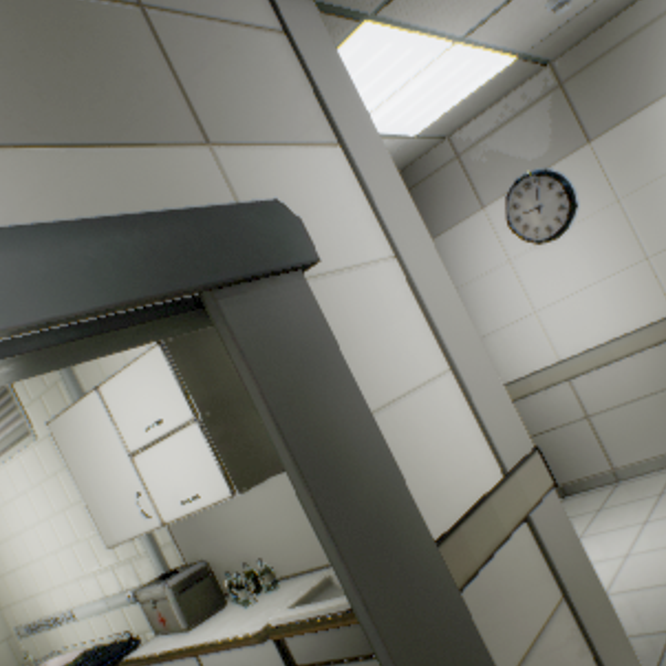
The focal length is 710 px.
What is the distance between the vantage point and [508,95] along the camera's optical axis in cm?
582

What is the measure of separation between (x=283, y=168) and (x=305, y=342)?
0.74 m

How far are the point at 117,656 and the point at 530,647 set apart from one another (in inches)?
110

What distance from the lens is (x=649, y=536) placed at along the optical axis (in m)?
4.47

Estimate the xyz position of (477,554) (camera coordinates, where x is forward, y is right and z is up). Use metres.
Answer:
(2.35, 0.49, -0.76)

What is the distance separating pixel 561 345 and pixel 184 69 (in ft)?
14.6

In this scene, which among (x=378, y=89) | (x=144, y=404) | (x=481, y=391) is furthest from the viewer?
(x=378, y=89)

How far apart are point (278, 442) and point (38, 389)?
3356mm

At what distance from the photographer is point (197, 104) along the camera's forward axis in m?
2.35

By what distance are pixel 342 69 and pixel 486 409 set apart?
1.56 meters

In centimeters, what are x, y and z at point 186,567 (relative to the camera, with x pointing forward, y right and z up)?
(382, -80, -130)

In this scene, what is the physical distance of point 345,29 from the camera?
3.53 m

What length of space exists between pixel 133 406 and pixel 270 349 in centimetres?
170

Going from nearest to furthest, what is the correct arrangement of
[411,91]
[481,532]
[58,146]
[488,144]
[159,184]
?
1. [58,146]
2. [159,184]
3. [481,532]
4. [411,91]
5. [488,144]

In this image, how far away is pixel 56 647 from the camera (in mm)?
5458

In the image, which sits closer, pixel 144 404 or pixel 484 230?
pixel 144 404

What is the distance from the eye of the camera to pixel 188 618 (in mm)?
3599

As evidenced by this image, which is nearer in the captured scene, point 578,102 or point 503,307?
point 578,102

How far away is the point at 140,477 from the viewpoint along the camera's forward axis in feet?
11.7

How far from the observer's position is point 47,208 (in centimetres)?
177

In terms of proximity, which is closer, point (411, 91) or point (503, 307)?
point (411, 91)

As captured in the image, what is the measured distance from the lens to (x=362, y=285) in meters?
2.60

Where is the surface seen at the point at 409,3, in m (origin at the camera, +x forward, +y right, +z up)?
(3.59, 0.38, 1.60)
